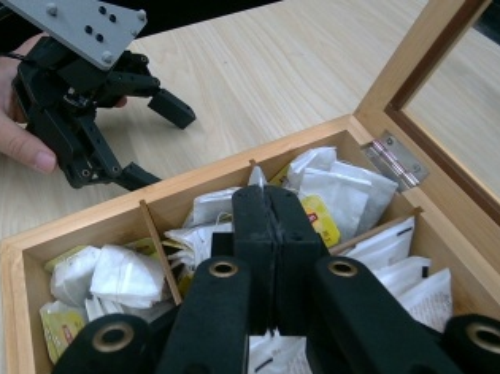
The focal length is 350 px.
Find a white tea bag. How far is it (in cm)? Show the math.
Pixel: (73, 271)
Edges: (65, 302), (79, 250)
Apparent size = √((79 − 65)² + (302 − 250)²) = 54 px
True size ≈ 3.0 cm
Depth = focal length × true size / apparent size = 350 × 3.0 / 54 = 19.4 cm
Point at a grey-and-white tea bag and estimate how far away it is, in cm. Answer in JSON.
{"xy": [384, 186], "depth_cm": 20.1}
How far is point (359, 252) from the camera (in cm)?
18.1
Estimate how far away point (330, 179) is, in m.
0.202
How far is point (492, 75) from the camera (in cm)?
36.3
